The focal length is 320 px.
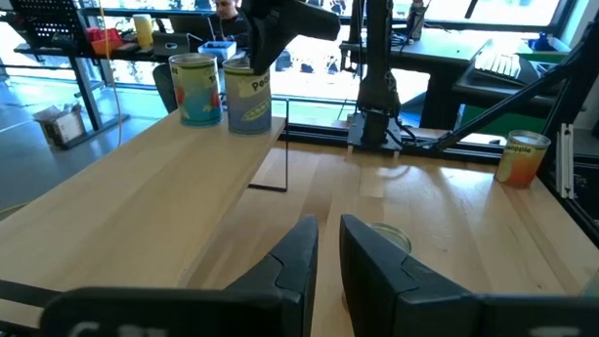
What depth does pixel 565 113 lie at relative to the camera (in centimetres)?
63.0

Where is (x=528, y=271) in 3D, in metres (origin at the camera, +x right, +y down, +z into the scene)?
(0.327, 0.147, 0.448)

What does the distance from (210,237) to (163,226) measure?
0.047m

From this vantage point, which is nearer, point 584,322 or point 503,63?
point 584,322

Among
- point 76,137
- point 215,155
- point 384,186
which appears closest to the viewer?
point 215,155

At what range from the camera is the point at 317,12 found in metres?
0.332

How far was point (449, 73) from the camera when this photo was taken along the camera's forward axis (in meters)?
1.030

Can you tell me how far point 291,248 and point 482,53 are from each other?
55.77 inches

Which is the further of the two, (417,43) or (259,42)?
(417,43)

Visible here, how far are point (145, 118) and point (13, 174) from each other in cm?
114.4

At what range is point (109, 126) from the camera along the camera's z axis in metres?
2.938

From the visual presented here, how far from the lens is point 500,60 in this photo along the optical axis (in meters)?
1.177

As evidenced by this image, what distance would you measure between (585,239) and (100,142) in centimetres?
309.8

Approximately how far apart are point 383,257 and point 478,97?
1101mm

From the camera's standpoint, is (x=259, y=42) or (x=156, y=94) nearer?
(x=259, y=42)

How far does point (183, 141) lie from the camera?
446mm

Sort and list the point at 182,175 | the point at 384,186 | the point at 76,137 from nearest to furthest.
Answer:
1. the point at 182,175
2. the point at 384,186
3. the point at 76,137

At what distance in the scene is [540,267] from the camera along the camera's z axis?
1.496ft

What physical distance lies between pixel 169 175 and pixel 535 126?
3.603 ft

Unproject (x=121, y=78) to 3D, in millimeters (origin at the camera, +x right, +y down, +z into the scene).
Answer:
(-2044, -1032, 3611)

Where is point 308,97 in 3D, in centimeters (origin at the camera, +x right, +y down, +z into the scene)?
(9.2, -76.3, 340.9)

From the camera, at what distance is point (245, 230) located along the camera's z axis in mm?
512

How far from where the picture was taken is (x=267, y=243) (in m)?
0.486
